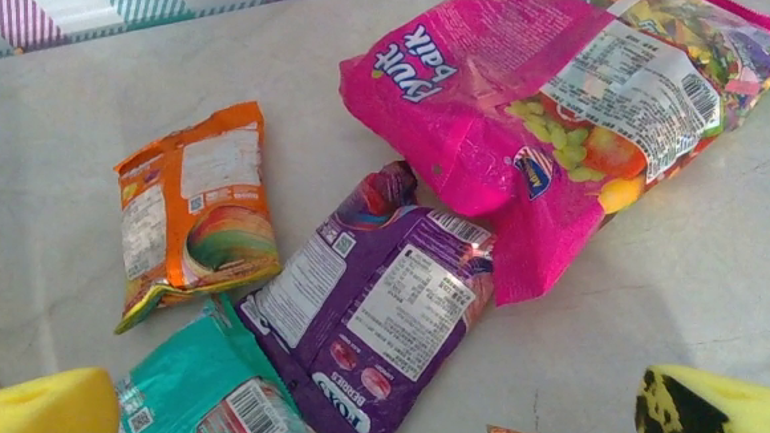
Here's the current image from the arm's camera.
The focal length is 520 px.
(1) Which side of the orange packet @ (197, 229), left or right in the camera view, faces away from the pink packet @ (572, 79)?
Solution: left
(2) A list of the two items meant to run from right to left was accidentally written left to right. Which item heads that mistaken list, the pink packet @ (572, 79) or the orange packet @ (197, 229)?
Solution: the orange packet
